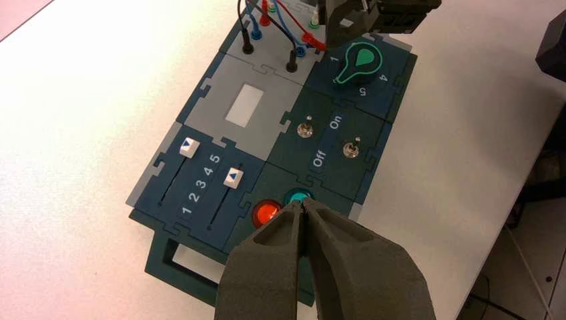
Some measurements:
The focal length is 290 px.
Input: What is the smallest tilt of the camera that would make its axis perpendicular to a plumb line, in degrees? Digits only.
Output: 74
